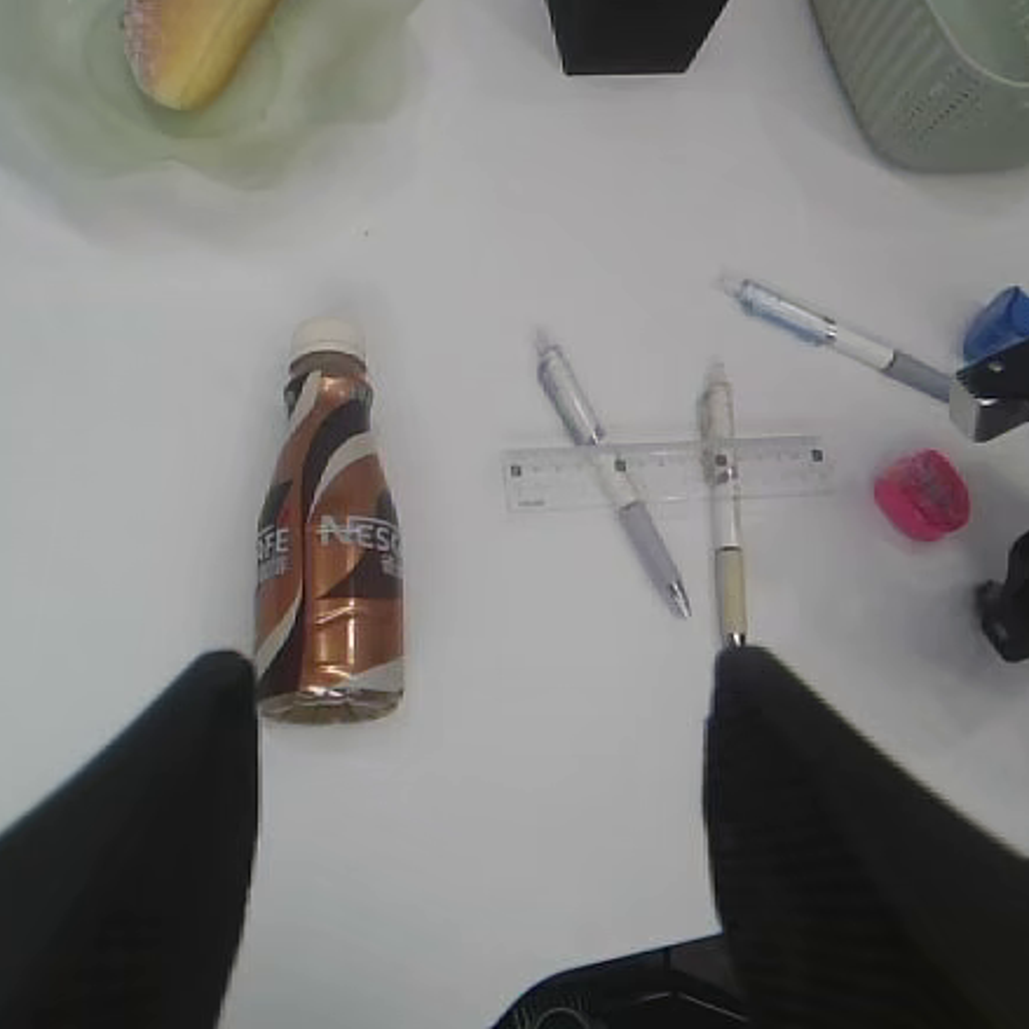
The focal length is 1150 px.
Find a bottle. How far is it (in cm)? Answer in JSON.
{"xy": [329, 648], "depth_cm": 41.8}
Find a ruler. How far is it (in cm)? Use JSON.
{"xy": [547, 479], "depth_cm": 52.0}
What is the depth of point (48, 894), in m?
0.075
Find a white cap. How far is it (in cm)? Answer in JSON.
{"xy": [317, 336], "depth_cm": 48.3}
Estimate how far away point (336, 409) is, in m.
0.467
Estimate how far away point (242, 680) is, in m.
0.111
